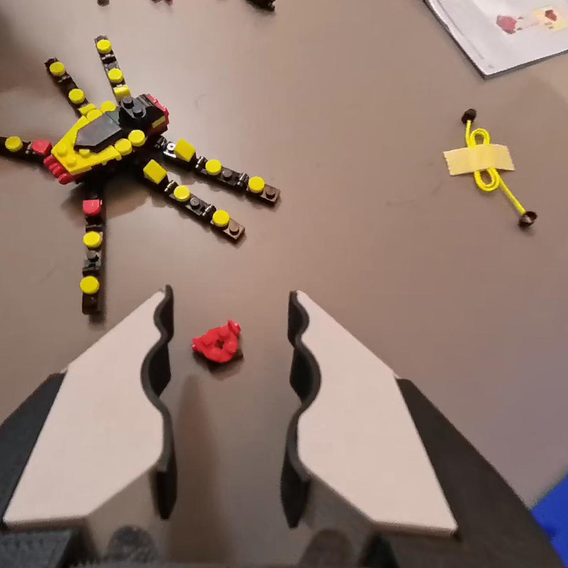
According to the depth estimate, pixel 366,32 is 26.6 centimeters from the camera.
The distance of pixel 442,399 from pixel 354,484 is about 12.4 centimeters.
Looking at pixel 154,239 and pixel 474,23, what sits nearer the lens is pixel 154,239.
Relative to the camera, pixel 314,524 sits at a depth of 7.1 centimeters.
